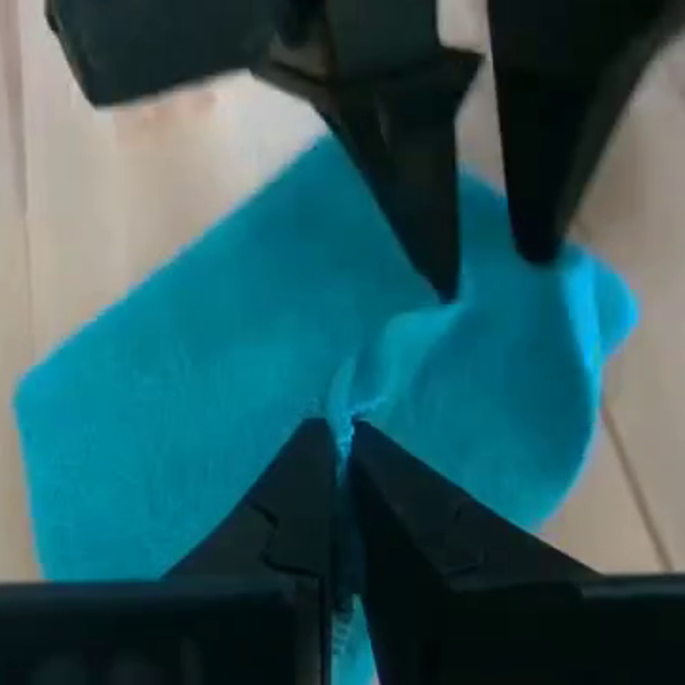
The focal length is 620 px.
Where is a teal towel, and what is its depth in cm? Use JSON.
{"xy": [288, 326], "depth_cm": 19.7}
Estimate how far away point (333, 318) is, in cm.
19.4
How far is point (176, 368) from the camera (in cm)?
20.5
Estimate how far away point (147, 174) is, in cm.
24.0
